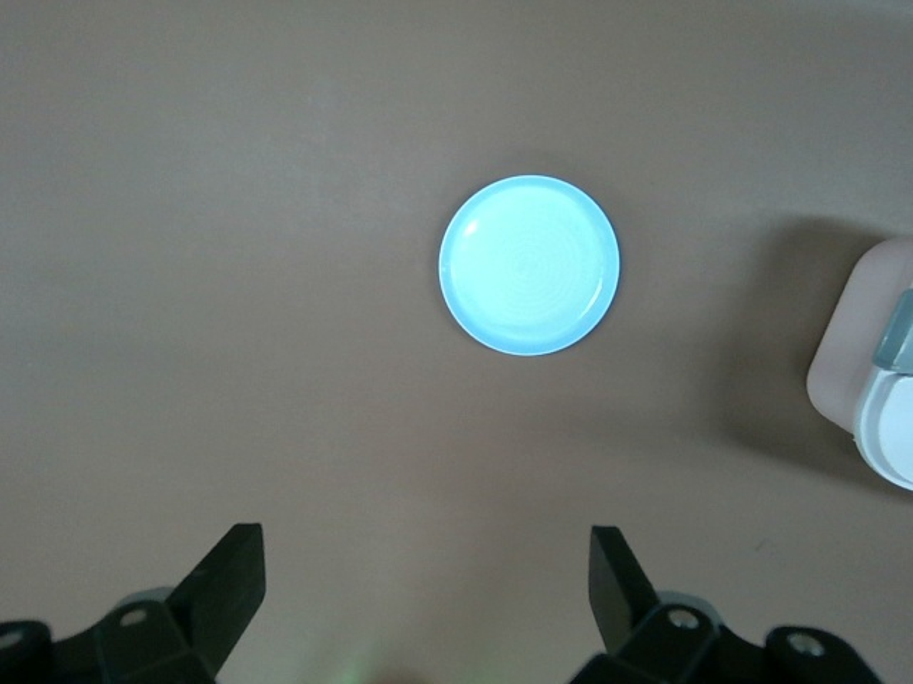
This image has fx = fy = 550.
**Question:** check: width of the blue plate < 240 millimeters? Write 1 for yes and 0 for no.
**Answer:** 1

**Question:** please estimate depth for the blue plate
Tell me briefly.
**Answer:** The camera is separated from the blue plate by 583 millimeters.

